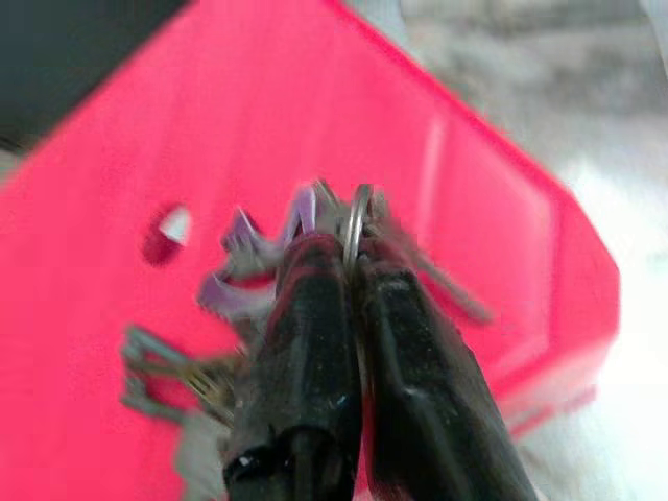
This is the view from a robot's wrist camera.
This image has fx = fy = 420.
distance camera the spot at pixel (439, 339)
I need it in millimetres. -> around 60 millimeters
Which is nearer in depth, the spot at pixel (517, 60) or the spot at pixel (220, 149)? -> the spot at pixel (220, 149)
How much distance separates the camera from the spot at pixel (419, 167)? I need it in millimetres. -> around 132 millimeters
which one is more distant the spot at pixel (366, 195) or the spot at pixel (104, 220) -> the spot at pixel (104, 220)
Please determine how far apart the spot at pixel (439, 339) and the spot at pixel (517, 60) are. I need it in millimetres. -> around 721 millimeters
Judging from the image, how far is the spot at pixel (366, 195) from the spot at pixel (419, 167)? I need it in millimetres. -> around 32 millimeters
Depth of the spot at pixel (193, 57) from the viewer? I need it in millimetres. -> around 230 millimeters
